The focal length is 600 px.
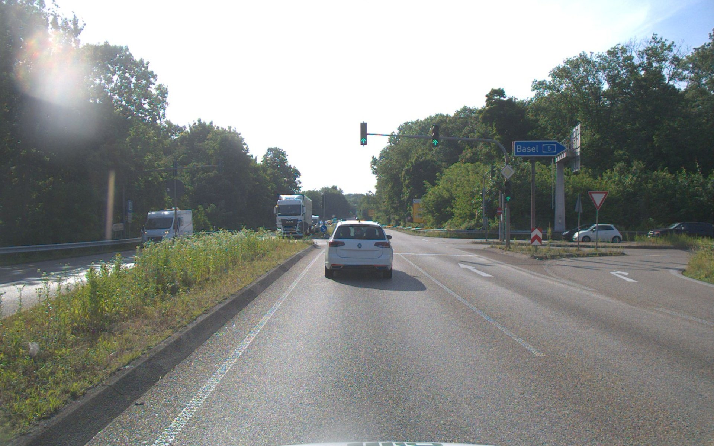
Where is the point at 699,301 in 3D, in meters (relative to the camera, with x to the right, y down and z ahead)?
(7.07, 1.65, 12.60)

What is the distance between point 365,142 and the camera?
32020 mm

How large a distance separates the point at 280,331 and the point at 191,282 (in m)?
4.13

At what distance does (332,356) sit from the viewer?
6.85 meters

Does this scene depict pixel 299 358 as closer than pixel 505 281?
Yes

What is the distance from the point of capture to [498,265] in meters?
21.8

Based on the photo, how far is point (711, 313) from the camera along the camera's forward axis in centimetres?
1070

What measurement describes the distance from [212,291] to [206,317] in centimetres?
279

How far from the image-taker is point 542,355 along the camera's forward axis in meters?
7.02

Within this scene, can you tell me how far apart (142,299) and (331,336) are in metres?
3.09

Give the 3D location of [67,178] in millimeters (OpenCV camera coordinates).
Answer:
(-21103, -2810, 42862)

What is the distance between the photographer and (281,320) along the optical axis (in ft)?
30.1

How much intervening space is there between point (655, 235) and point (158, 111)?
135 feet

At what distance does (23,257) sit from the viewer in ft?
95.0

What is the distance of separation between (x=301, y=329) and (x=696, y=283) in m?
13.4

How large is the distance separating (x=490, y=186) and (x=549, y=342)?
5372 centimetres

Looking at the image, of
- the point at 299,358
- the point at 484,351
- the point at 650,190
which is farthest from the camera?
the point at 650,190

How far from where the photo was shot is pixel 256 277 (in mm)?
14252

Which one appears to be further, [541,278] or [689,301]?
[541,278]

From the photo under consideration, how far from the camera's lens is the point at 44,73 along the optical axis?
29.4 m

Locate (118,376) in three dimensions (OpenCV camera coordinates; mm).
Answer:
(-2120, 1300, 5211)

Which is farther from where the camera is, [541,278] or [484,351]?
[541,278]

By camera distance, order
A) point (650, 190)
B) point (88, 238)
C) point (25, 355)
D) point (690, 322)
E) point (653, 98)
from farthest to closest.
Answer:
1. point (653, 98)
2. point (650, 190)
3. point (88, 238)
4. point (690, 322)
5. point (25, 355)
